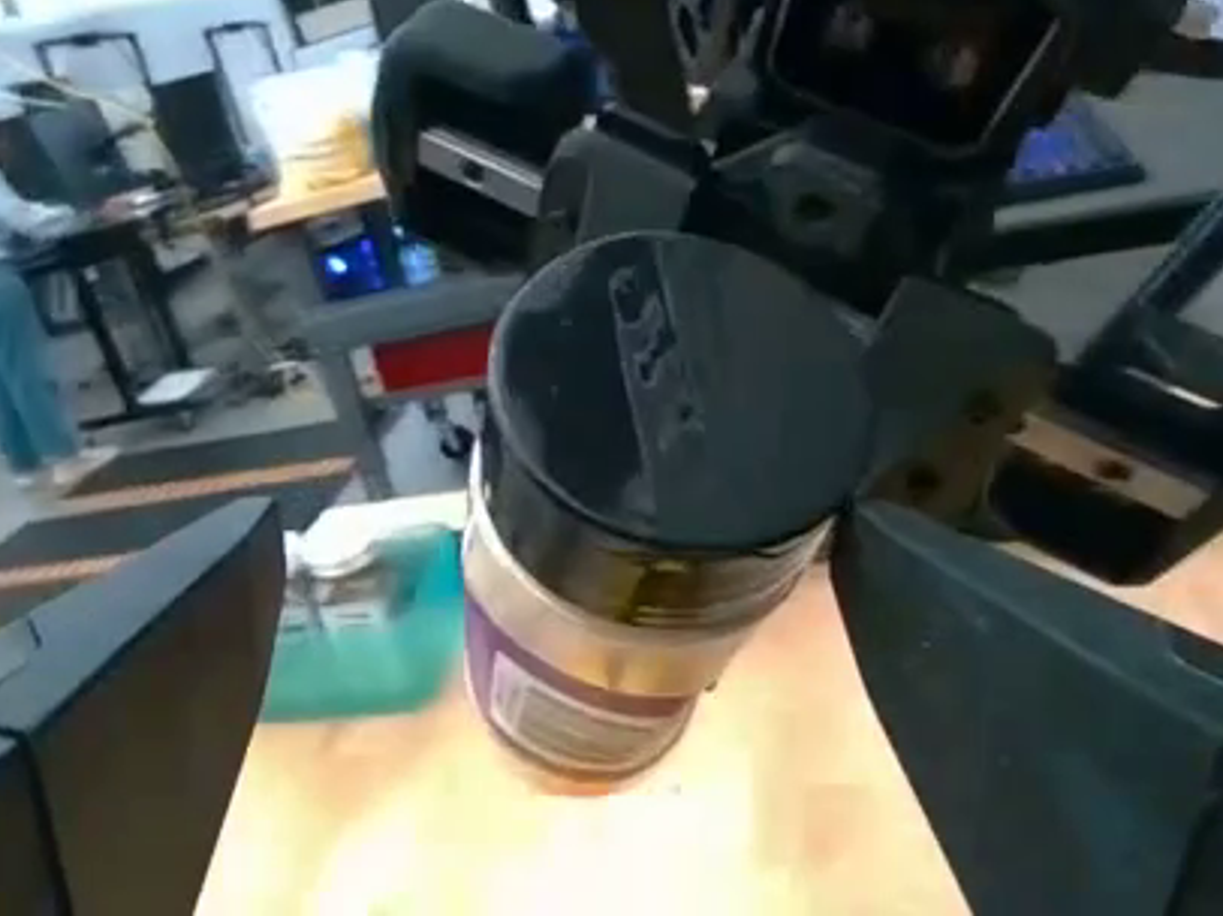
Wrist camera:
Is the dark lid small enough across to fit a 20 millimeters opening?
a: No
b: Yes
a
